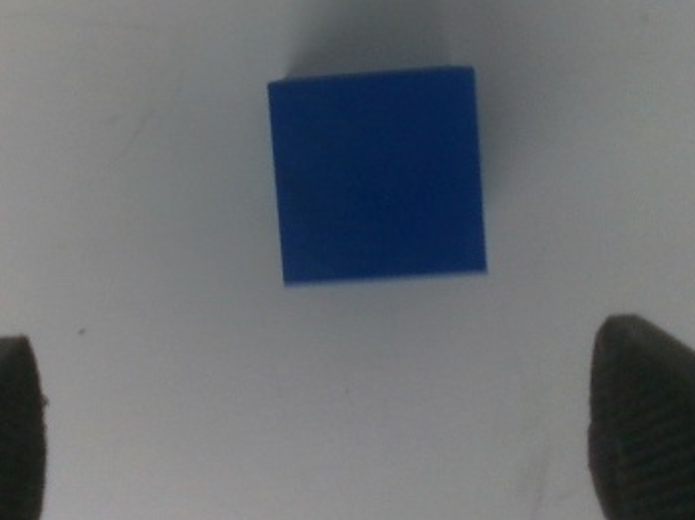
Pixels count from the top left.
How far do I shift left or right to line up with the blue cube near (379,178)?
I'd say 1.5cm to the right.
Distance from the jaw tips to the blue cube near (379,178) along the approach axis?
Approximately 8.5cm.
